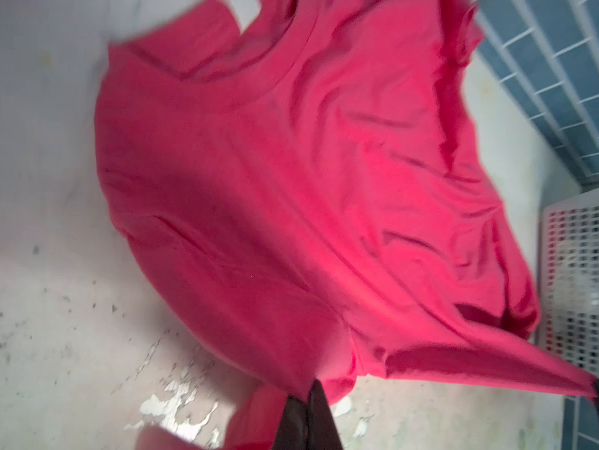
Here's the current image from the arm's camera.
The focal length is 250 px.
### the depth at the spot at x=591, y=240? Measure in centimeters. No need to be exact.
39

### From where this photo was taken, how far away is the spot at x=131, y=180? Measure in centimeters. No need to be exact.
16

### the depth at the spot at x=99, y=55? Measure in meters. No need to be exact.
0.16

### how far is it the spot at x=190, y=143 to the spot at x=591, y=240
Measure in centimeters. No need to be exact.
58

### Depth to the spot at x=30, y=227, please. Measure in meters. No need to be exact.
0.14

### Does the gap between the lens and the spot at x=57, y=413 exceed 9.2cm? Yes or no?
yes

